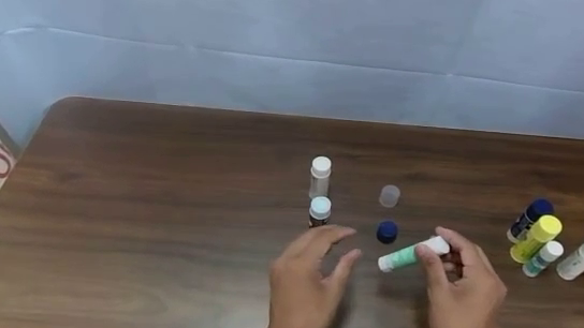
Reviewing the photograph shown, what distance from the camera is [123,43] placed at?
714 millimetres

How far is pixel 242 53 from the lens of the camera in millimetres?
682

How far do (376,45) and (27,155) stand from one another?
1.786 ft

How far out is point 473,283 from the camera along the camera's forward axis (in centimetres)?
47.7

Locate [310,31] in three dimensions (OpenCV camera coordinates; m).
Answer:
(0.022, -0.183, 0.619)

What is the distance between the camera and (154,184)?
2.553 ft

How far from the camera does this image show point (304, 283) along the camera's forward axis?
19.65 inches

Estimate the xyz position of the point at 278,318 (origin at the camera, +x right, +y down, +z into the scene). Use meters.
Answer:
(-0.010, 0.156, 0.510)

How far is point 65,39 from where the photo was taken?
719mm

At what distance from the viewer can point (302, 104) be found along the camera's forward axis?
76.1cm

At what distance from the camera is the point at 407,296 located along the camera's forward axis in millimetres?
648

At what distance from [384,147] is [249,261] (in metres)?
0.271

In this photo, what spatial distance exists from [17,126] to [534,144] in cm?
78.6

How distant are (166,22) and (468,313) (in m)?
0.507

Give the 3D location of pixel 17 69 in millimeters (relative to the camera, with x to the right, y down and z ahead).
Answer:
(-372, -148, 731)

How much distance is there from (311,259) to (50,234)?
40.5cm

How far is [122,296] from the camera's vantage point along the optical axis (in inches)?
26.61
